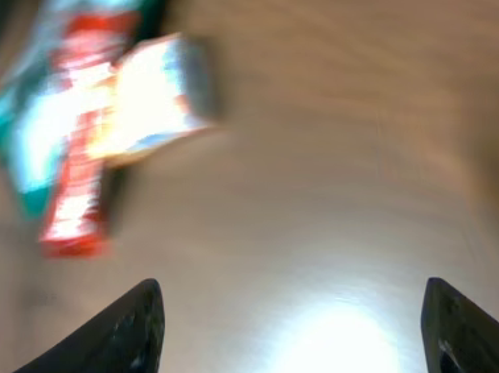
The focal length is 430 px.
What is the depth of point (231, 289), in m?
0.229
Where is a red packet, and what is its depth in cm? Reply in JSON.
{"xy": [73, 236], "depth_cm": 26.0}
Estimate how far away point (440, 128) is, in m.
0.190
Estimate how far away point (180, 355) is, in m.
0.239
